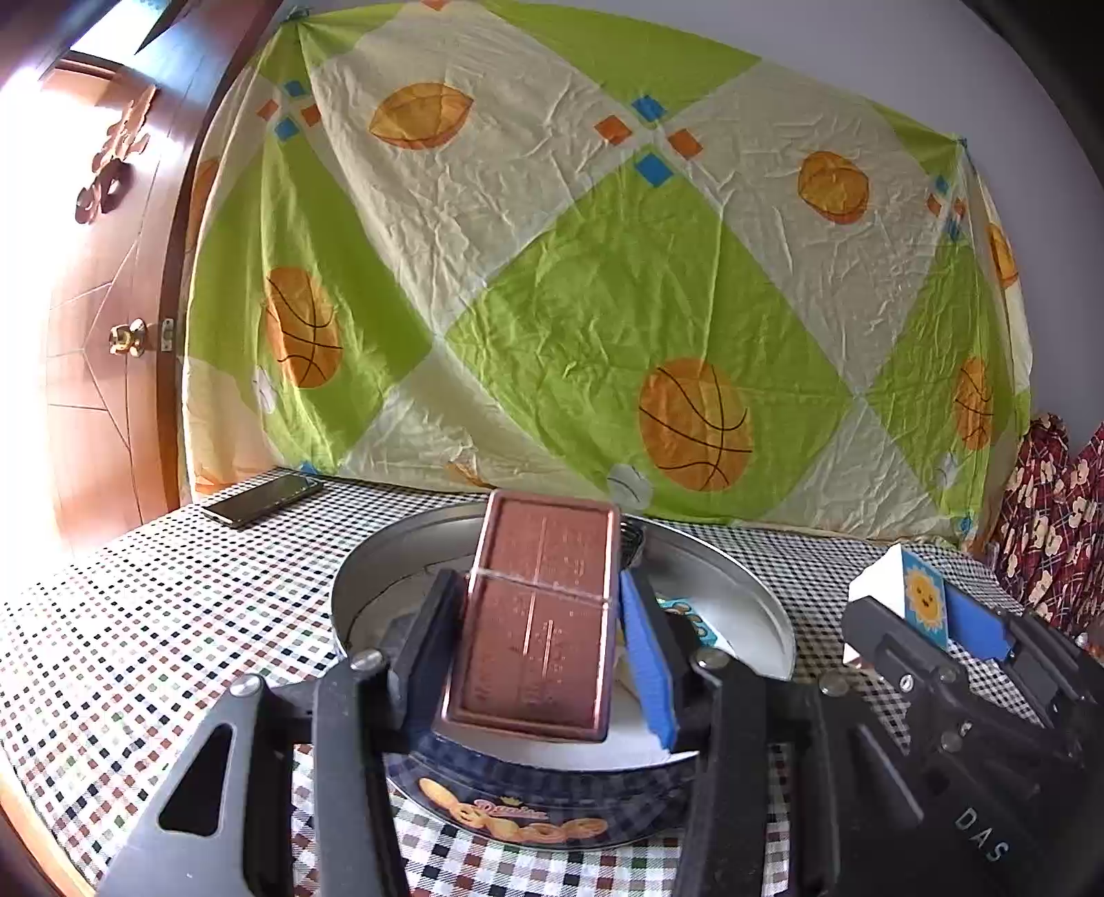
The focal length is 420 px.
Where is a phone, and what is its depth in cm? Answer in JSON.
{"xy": [266, 497], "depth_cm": 43.1}
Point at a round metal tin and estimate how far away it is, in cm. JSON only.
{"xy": [387, 559], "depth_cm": 28.6}
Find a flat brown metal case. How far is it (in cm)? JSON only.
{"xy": [546, 553], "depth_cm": 12.3}
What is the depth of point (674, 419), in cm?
48.0
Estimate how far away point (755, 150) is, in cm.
37.7
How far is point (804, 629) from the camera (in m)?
0.306
